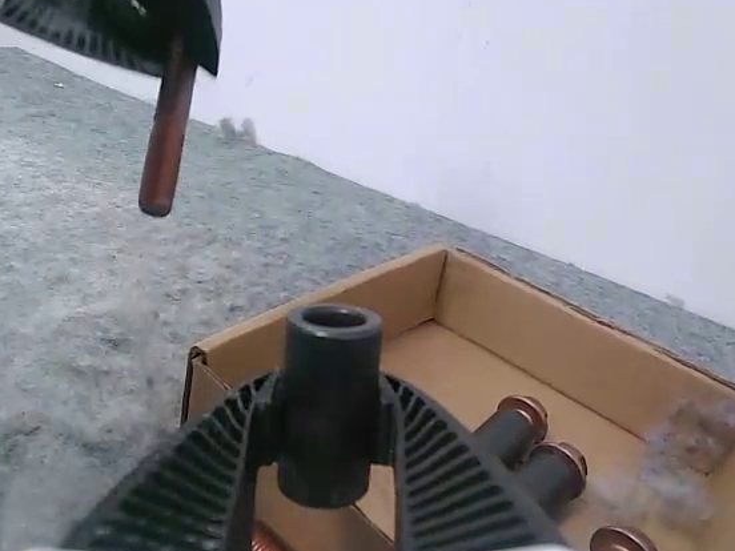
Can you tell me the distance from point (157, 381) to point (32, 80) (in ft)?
1.448

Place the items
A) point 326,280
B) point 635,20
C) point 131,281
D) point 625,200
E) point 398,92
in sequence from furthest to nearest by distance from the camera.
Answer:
point 398,92
point 625,200
point 635,20
point 326,280
point 131,281

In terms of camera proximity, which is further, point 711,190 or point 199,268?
point 711,190

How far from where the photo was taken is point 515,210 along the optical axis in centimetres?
44.2

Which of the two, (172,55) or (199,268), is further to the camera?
(199,268)

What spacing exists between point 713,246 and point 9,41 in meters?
0.683

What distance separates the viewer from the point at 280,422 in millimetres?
117

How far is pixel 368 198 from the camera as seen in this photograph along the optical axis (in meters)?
0.462

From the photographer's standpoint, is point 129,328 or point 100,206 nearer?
point 129,328

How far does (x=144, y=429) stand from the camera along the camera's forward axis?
203mm

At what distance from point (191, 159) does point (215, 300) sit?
8.07 inches

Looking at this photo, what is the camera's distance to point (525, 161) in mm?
427

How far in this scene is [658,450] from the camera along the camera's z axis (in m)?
0.249

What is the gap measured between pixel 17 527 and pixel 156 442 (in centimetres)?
4.6

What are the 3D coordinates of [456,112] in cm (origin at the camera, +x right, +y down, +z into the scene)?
(6.5, -11.9, 43.8)

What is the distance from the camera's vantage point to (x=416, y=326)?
30.1 centimetres

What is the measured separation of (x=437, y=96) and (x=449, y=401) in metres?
0.262

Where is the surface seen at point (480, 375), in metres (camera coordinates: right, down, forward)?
(0.052, 0.046, 0.277)

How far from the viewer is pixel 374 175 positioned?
0.484m

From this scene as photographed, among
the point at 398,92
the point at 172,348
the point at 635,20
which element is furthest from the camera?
the point at 398,92

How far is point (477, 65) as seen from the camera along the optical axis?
0.419 m

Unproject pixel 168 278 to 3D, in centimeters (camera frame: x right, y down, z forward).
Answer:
(-9.6, 0.2, 29.1)

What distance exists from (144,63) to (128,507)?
0.134 meters
